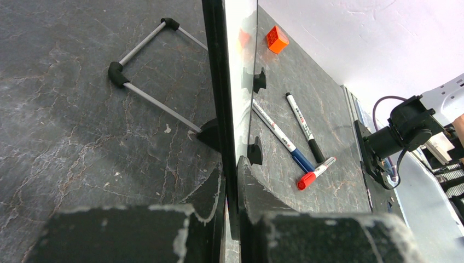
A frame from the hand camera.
Q: Give the along-axis distance from the fingertip plane to the marker @ (316, 150). In centimetres, please.
A: Something like 13.9 cm.
Q: Relative to the gripper, is the marker @ (316, 150) on the left? Write 1 for yes and 0 for no.
A: 0
